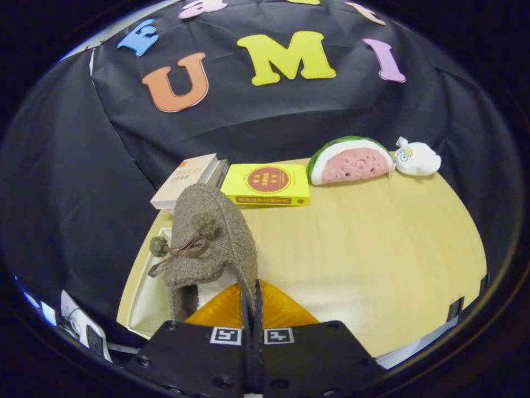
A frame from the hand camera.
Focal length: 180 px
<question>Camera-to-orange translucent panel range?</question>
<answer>roughly 87 millimeters</answer>
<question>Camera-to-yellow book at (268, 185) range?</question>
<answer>roughly 520 millimeters</answer>
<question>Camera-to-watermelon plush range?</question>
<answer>roughly 472 millimeters</answer>
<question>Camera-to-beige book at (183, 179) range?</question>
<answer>roughly 561 millimeters</answer>
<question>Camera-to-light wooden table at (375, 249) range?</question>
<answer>roughly 346 millimeters</answer>
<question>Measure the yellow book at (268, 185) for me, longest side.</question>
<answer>roughly 258 millimeters</answer>
